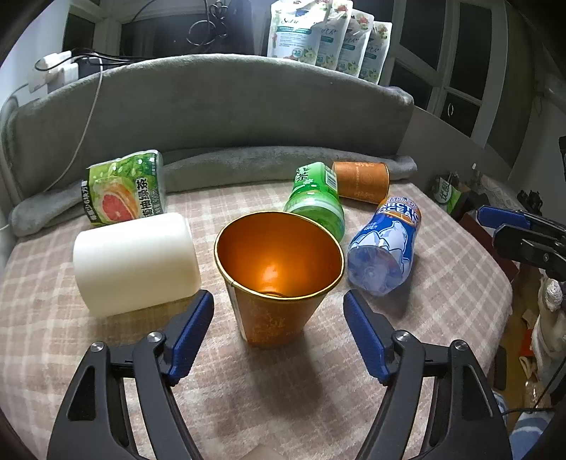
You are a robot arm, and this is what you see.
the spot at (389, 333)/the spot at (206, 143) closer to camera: spot at (389, 333)
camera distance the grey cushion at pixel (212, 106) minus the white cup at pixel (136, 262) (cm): 14.6
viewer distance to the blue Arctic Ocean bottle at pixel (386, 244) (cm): 17.0
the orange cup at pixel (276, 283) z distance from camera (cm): 16.3
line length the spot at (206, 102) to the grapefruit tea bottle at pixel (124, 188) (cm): 17.3
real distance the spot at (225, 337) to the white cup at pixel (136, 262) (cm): 8.9
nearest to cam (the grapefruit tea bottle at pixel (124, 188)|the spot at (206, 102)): grapefruit tea bottle at pixel (124, 188)
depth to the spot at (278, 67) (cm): 26.0
